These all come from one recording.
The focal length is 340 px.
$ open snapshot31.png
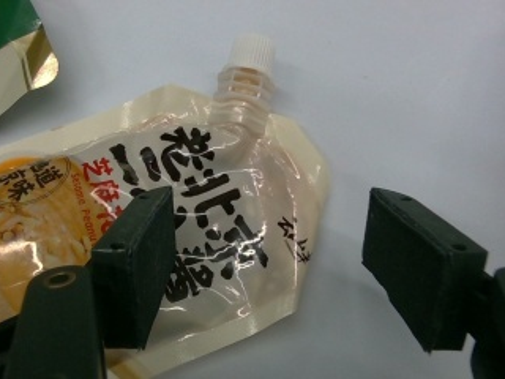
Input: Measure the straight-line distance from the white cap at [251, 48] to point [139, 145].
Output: The distance is about 6.4 cm.
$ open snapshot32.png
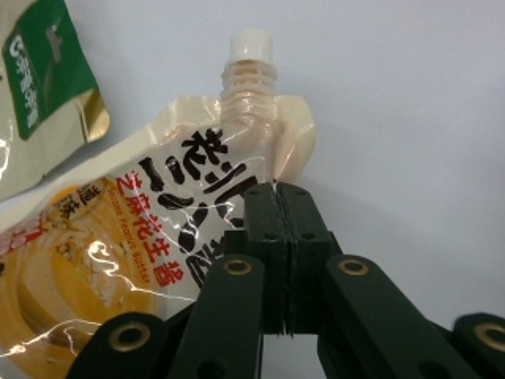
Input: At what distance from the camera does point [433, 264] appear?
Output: I'd say 13.8 cm.
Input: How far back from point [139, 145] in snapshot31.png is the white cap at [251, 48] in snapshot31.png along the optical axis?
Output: The gap is 2.4 cm.
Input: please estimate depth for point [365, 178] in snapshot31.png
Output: It's 13.2 cm away.
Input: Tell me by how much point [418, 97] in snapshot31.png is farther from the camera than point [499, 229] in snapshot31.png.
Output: I'd say 2.5 cm.
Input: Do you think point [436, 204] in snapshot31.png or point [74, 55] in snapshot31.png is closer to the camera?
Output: Point [436, 204] in snapshot31.png.
